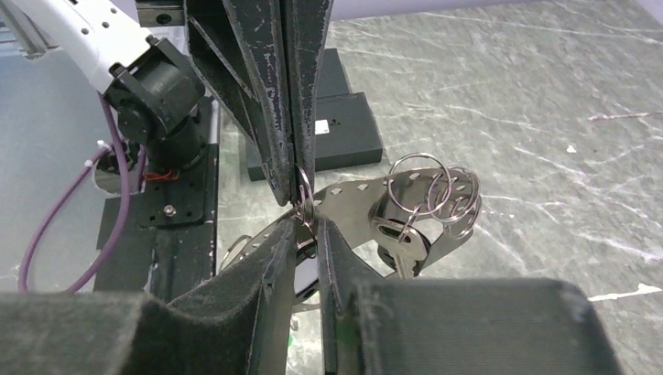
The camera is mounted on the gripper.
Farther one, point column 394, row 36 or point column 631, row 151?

point column 394, row 36

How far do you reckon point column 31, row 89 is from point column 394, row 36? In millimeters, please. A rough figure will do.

553 mm

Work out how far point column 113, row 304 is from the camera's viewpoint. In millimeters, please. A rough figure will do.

33 mm

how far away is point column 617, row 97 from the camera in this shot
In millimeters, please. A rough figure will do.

544 mm

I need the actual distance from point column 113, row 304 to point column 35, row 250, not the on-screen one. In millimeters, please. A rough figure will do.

491 mm

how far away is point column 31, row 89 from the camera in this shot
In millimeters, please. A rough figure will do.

565 mm

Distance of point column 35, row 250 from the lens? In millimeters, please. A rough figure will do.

417 mm

